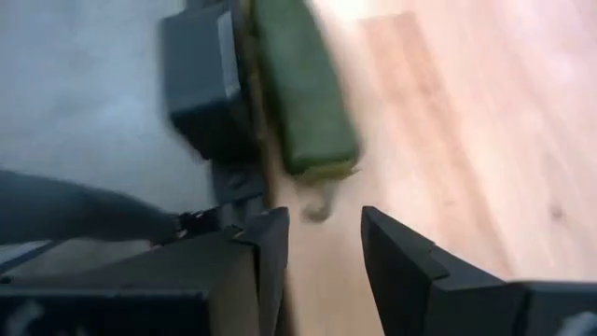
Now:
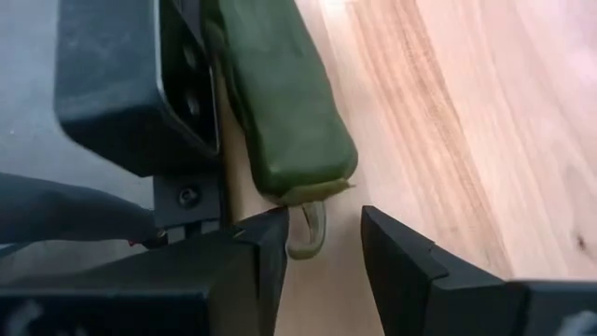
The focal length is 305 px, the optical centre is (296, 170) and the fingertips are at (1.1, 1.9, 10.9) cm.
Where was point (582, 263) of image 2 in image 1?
[555, 229]
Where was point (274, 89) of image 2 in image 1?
[299, 90]
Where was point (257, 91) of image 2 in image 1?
[286, 92]
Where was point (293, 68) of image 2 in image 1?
[312, 75]
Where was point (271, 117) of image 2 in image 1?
[297, 112]
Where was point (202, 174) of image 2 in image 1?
[247, 160]
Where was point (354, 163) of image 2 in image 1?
[360, 152]
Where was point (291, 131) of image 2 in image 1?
[310, 124]
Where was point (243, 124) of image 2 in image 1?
[277, 118]
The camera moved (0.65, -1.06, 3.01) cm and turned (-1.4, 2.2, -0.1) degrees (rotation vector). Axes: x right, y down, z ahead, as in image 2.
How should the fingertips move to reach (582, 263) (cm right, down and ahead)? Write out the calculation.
Same point in image 1: (555, 229)
Lens distortion: small
Without the rotation = (555, 229) rotated by (1.4, -2.2, 0.1) degrees = (534, 220)
Disparity in x = 534 - 582 = -48 px
Pixels from centre = 534 - 296 = 238 px
Depth = (focal length · move right - pixels from centre · move ahead) / disparity = (305 · 0.65 - 238 · 3.01) / (-48) = (198.25 - 716.38) / (-48) = -518.13 / (-48) = 10.8 cm
Right of the camera ≈ 10.3 cm
Down from the camera ≈ 3.3 cm
Offset = (right, down, depth) - fingertips = (10.3, 3.3, 10.8) - (1.1, 1.9, 10.9) = (9.2, 1.4, -0.1) cm
Between the fingers? no
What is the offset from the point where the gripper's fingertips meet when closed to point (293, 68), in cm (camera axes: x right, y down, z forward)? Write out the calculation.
Same point in image 1: (312, 75)
Lens distortion: small
Without the rotation = (312, 75) rotated by (1.4, -2.2, 0.1) degrees = (301, 67)
Disparity in x = 301 - 293 = 8 px, too small to triangulate
Depth by eye ≈ 10.1 cm
Right of the camera = (x - centre x) · depth / focal length = (293 - 296) · 10.1 / 305 = -0.1 cm
Down from the camera = (y - centre y) · depth / focal length = (68 - 170) · 10.1 / 305 = -3.4 cm
Offset = (right, down, depth) - fingertips = (-0.1, -3.4, 10.1) - (1.1, 1.9, 10.9) = (-1.2, -5.3, -0.8) cm
Between the fingers? no
